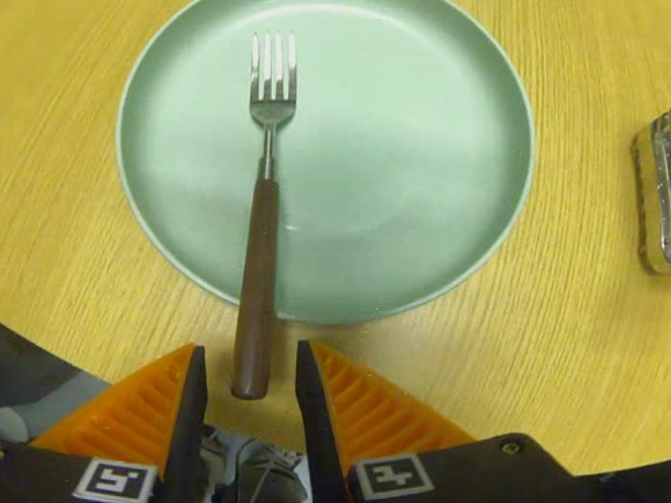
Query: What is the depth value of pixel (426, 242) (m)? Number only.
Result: 0.207
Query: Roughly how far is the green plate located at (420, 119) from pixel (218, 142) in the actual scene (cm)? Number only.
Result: 10.7
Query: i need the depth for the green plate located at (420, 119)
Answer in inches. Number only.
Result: 8.8
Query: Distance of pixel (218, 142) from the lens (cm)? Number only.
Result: 21.5
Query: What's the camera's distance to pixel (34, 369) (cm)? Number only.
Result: 70.8
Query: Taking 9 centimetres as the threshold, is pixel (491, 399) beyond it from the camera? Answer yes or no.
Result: Yes
